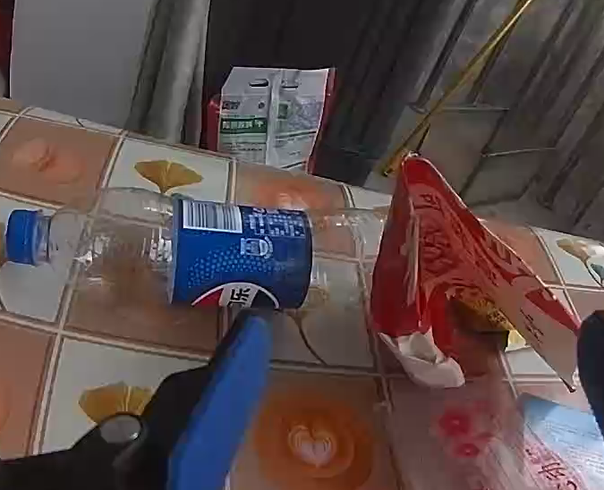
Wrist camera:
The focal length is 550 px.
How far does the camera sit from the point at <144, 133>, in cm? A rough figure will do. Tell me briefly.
From the lens, the point at <144, 133> is about 106 centimetres away.
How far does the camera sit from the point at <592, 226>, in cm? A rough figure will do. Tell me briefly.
From the lens, the point at <592, 226> is about 129 centimetres away.
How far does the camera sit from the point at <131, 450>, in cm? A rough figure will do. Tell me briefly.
From the lens, the point at <131, 450> is about 8 centimetres away.
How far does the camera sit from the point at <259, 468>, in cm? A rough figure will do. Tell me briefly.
From the lens, the point at <259, 468> is about 27 centimetres away.
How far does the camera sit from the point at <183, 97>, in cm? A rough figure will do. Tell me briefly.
From the lens, the point at <183, 97> is about 99 centimetres away.
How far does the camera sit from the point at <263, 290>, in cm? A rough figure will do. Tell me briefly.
From the lens, the point at <263, 290> is about 31 centimetres away.
